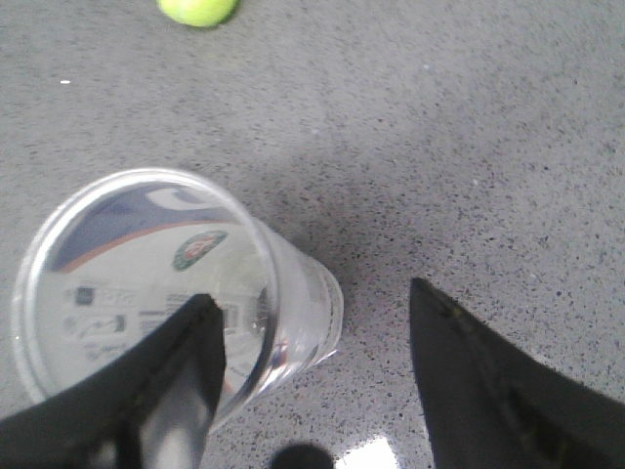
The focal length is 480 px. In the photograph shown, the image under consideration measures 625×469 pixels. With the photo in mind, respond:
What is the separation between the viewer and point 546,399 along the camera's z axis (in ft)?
0.231

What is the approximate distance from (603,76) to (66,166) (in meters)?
0.401

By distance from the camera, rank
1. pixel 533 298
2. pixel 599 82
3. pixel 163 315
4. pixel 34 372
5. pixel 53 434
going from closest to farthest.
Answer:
pixel 53 434
pixel 34 372
pixel 163 315
pixel 533 298
pixel 599 82

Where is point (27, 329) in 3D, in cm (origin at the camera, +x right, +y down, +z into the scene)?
(-7.8, 3.2, 13.3)

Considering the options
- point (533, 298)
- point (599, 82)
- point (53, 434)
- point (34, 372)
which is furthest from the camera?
point (599, 82)

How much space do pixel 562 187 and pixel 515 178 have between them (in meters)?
0.029

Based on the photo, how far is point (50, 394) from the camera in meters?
0.130

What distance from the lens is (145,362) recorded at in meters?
0.084

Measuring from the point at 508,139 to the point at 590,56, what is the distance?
0.267 ft

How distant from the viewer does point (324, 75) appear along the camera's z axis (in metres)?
0.365

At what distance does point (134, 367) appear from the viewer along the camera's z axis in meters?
0.082

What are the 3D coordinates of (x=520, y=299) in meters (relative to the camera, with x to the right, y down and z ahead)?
(0.132, 0.055, 0.307)

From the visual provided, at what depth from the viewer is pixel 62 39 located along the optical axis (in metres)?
0.411

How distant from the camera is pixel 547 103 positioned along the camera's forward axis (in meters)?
0.331

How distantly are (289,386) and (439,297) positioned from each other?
23.4cm

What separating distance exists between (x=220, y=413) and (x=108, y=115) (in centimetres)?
32.8

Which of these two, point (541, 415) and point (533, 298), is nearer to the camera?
point (541, 415)

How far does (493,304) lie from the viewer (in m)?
0.309

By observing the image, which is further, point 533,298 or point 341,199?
point 341,199

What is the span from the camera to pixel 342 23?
371mm

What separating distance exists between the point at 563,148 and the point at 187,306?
297 mm

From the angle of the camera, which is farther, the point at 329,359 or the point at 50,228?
the point at 329,359

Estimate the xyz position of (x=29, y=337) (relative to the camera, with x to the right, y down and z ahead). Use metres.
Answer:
(-0.078, 0.034, 0.133)
